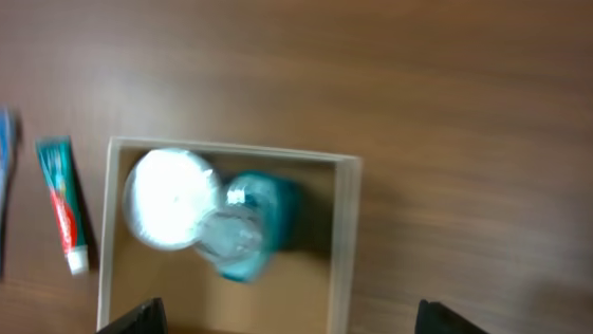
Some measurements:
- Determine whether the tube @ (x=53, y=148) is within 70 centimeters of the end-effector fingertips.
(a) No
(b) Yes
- b
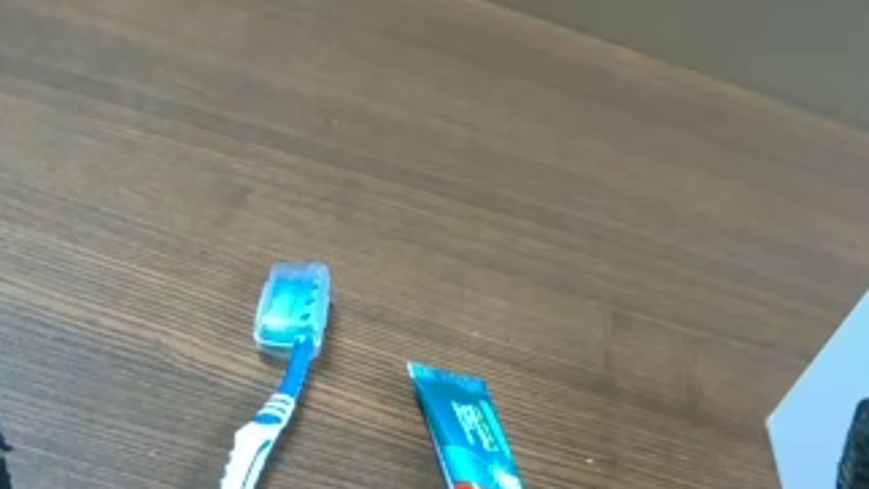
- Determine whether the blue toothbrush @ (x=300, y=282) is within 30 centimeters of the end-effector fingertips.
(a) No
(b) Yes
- b
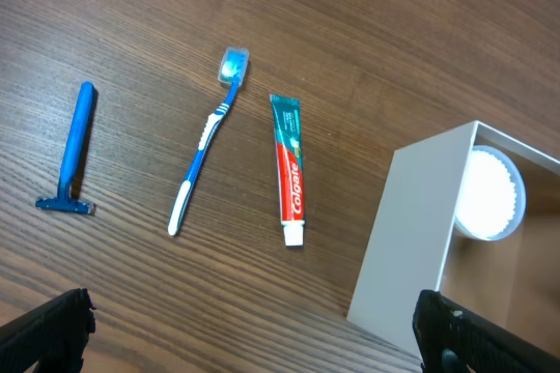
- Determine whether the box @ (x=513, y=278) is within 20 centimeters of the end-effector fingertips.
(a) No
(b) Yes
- a
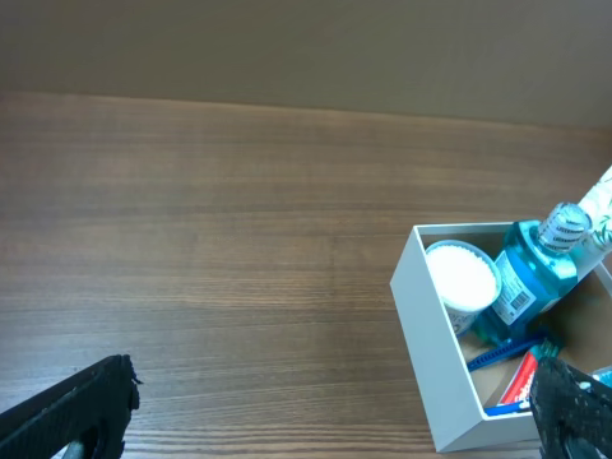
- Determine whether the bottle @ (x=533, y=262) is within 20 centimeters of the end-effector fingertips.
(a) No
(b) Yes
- a
